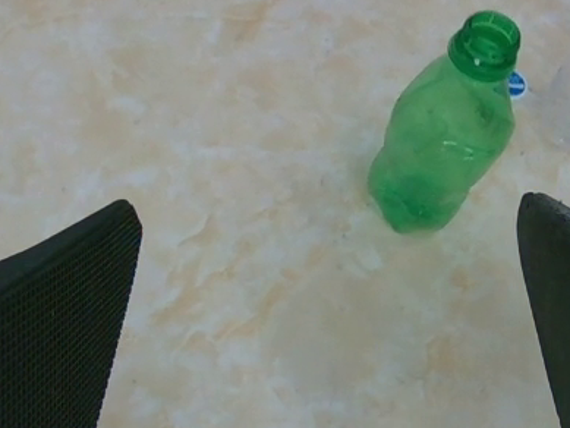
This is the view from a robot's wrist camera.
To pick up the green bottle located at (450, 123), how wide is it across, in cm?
5.8 centimetres
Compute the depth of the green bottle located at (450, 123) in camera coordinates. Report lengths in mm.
307 millimetres
